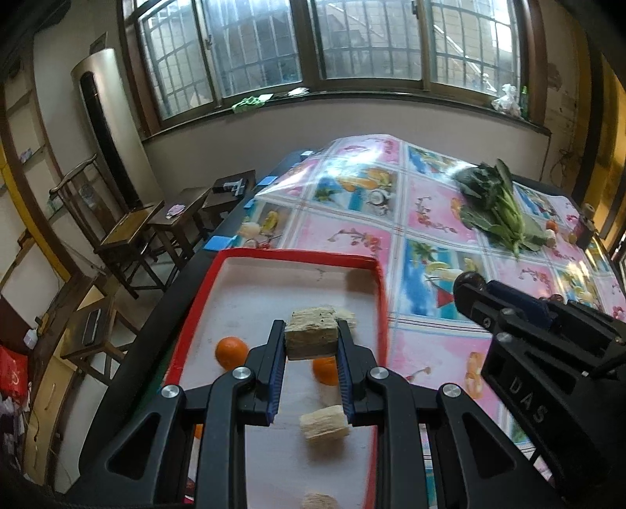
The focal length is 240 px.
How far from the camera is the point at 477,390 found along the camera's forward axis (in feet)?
0.549

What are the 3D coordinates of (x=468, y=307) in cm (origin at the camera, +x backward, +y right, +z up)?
(-12.6, 9.9, -2.7)

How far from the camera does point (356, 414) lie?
64mm

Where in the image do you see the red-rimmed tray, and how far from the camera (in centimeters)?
(297, 257), 27.5 centimeters

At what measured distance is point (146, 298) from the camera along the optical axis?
4.207ft

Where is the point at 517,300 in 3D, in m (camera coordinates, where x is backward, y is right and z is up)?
(-0.109, 0.129, -0.022)

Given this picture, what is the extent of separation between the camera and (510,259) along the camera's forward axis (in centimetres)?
26.8

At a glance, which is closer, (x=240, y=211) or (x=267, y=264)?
(x=267, y=264)

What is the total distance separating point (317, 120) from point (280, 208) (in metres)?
0.964

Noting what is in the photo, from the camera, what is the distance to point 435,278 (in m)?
0.269

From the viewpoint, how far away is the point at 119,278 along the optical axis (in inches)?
46.32

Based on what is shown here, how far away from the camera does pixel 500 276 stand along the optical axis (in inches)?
9.92

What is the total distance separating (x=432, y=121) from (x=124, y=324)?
65.26 inches

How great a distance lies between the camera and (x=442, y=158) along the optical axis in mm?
429

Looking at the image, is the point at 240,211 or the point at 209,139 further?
the point at 209,139

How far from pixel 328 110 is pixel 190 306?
43.58 inches

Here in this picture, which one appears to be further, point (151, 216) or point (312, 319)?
point (151, 216)

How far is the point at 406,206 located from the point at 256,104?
1.091 meters
